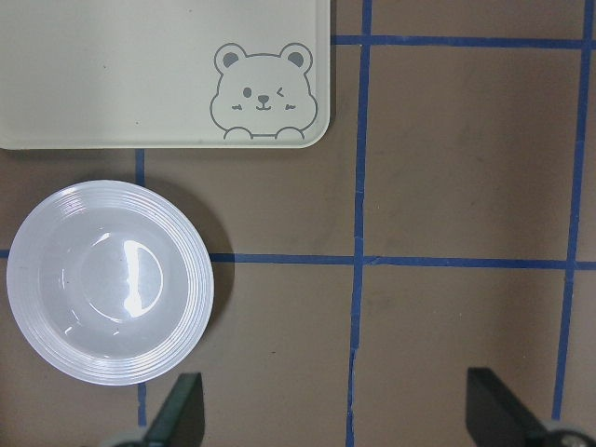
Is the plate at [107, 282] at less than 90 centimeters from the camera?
Yes
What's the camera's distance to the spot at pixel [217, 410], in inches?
19.9 inches, roughly.
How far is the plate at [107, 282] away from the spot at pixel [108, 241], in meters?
Straight line: 0.047 meters.
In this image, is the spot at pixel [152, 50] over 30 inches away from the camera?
No
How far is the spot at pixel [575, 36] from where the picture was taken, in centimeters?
Close to 45.8 centimeters.
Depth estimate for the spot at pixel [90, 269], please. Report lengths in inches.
It's about 19.1 inches away.
